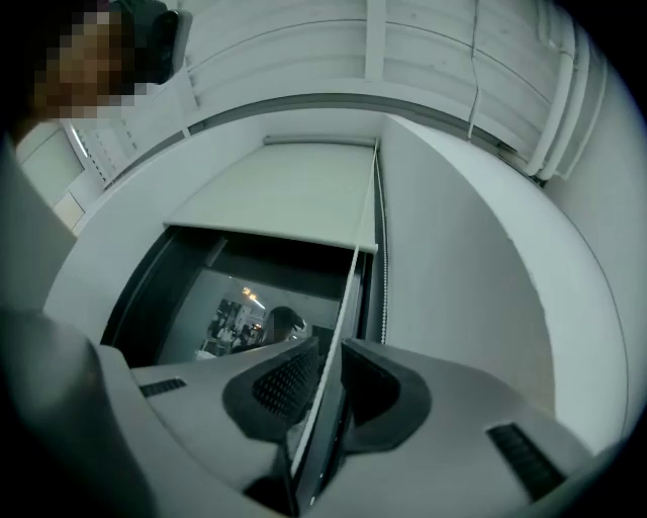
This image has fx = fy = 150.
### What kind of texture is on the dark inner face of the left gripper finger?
It has a grid-like texture of small raised bumps or holes.

### Which of point <295, 203> and point <253, 149> is the camera farther from?
point <253, 149>

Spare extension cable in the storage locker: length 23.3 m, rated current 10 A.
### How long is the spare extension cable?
23.3 m

### How far does the camera sit from point <272, 155>, in centimetres?
around 68.8 centimetres

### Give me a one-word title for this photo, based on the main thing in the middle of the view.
Window

### Distance of the roller blind located at <293, 192> from the lens, in centimetres?
around 44.7 centimetres

### What's the distance from my viewpoint to point <326, 147>, in centimetres?
around 75.0 centimetres

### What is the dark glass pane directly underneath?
It's under the partly lowered roller blind.

